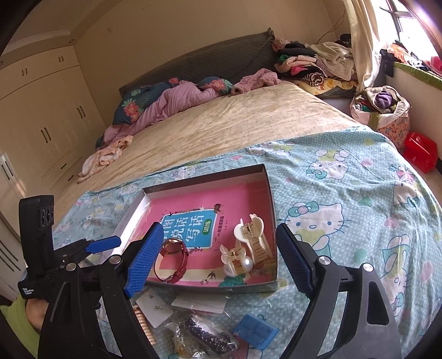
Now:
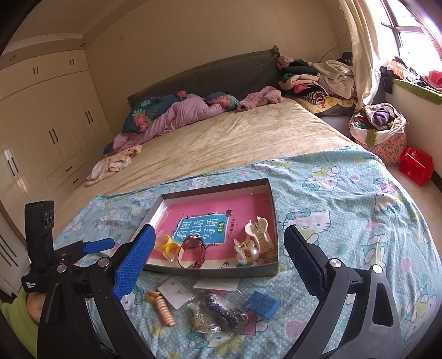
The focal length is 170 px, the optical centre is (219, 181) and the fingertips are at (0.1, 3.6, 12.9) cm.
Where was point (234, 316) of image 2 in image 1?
[219, 344]
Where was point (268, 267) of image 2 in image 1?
[265, 282]
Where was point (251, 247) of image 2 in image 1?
[242, 257]
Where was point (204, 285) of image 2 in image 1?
[184, 302]
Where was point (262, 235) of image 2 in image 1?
[257, 240]
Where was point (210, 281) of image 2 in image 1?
[192, 297]
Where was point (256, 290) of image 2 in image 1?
[249, 311]
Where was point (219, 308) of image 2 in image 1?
[201, 334]
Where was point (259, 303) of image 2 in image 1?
[251, 331]
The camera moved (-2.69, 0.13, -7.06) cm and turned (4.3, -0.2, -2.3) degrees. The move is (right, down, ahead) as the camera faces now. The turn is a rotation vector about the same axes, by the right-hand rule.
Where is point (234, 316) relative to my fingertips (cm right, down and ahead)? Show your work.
Match in image 1: (219, 344)
Lens distortion: too large to triangulate
Depth ~ 17.7 cm
Right of the camera ~ 2.0 cm
Down from the camera ~ 18.4 cm
From the fingertips = (right, down, depth) - fingertips = (2.0, 18.4, 17.7) - (0.1, 3.6, 12.9) = (1.9, 14.8, 4.8) cm
Between the fingers? no
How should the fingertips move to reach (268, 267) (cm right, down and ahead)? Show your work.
Match in image 1: (265, 282)
Lens distortion: too large to triangulate
Depth ~ 21.3 cm
Right of the camera ~ 7.1 cm
Down from the camera ~ 12.3 cm
From the fingertips = (right, down, depth) - fingertips = (7.1, 12.3, 21.3) - (0.1, 3.6, 12.9) = (7.0, 8.7, 8.4) cm
Between the fingers? no
